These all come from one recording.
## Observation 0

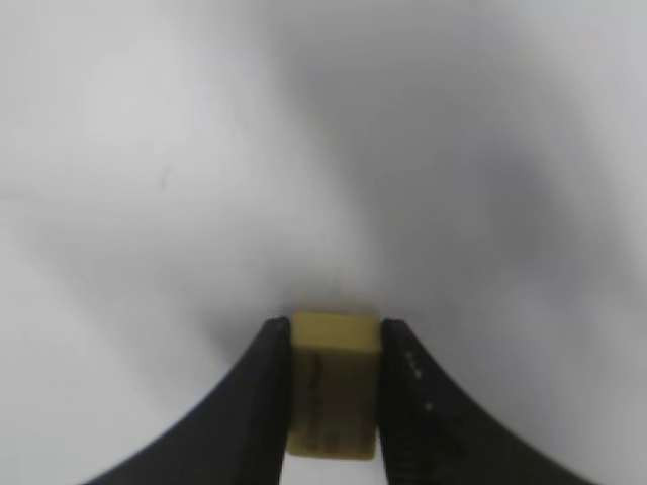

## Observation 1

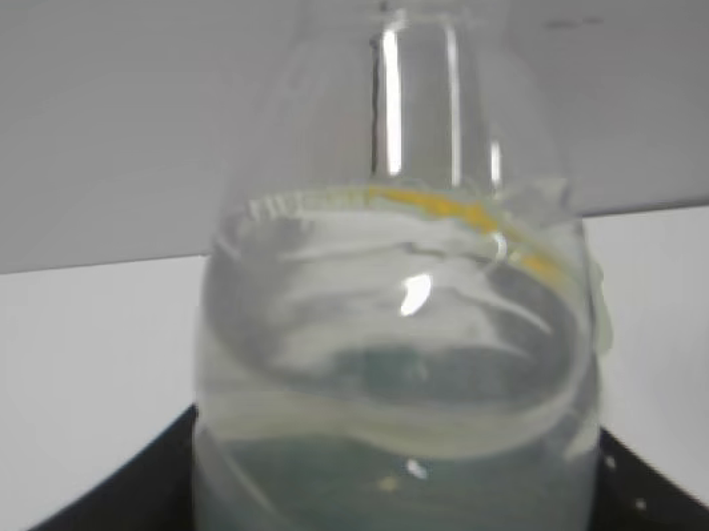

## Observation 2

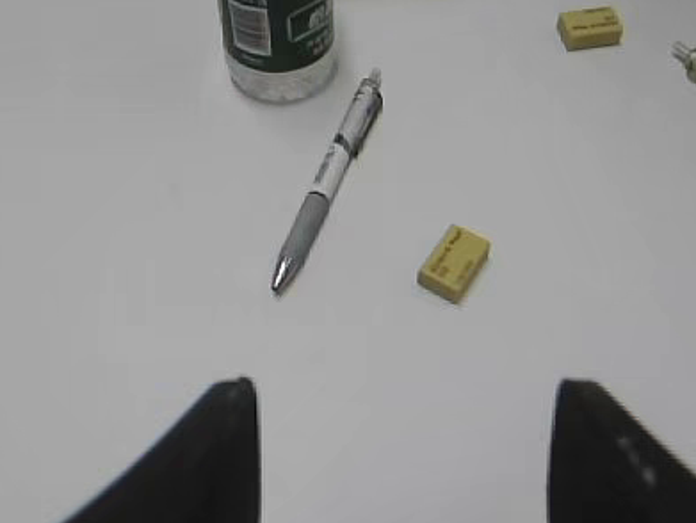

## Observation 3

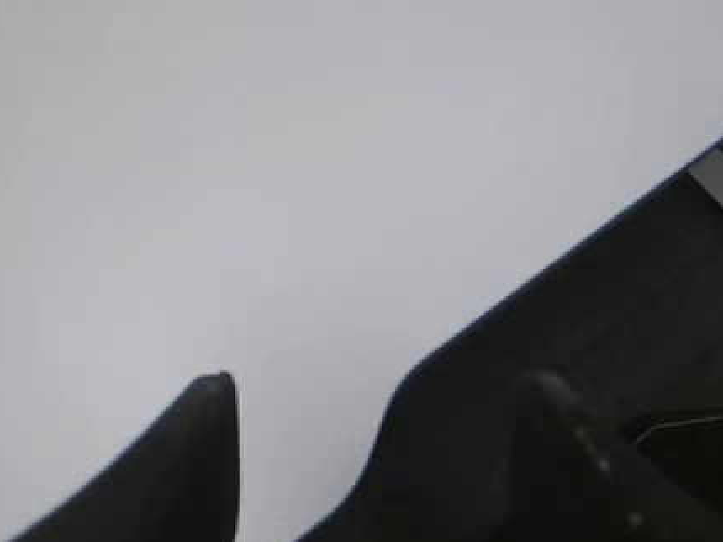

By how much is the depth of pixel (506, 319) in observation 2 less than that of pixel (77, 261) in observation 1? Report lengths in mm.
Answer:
114
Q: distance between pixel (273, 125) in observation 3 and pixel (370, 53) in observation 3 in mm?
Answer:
60
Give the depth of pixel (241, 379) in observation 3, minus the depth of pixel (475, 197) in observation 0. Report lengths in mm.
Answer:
218
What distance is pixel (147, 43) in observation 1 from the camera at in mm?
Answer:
413
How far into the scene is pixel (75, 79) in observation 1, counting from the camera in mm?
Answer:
422
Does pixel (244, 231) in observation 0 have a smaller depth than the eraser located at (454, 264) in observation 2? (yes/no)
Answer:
Yes
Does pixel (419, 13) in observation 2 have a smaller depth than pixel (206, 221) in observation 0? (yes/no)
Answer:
No
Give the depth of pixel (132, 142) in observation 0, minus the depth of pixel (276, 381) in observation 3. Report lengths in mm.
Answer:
-222
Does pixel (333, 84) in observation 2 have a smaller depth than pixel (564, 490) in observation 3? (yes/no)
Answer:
No
